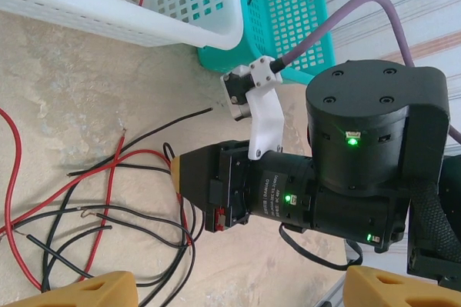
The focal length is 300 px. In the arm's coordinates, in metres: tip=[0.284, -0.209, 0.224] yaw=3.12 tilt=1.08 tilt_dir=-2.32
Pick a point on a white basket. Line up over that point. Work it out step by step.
White basket: at (197, 17)
Going straight down, the gripper lands at: (20, 262)
Offset right in the image: about 0.101 m
Offset up in the image: about 0.249 m
Image right, in the arm's axes = (cos(yaw), sin(yaw)) = (cos(3.12), sin(3.12)) = (-1.000, 0.022)
Image up, in the arm's axes = (-sin(yaw), cos(yaw)) = (-0.022, -1.000)
Move = offset right * image right + offset up * image up = 0.101 * (-1.000, 0.022) + 0.249 * (-0.022, -1.000) = (-0.106, -0.247) m
Target = tip + move = (0.284, -0.209) + (-0.106, -0.247) = (0.178, -0.456) m
Distance to move = sqrt((-0.106)^2 + (-0.247)^2) = 0.269 m
Already lined up (within 0.02 m)? 0.269 >= 0.02, so no
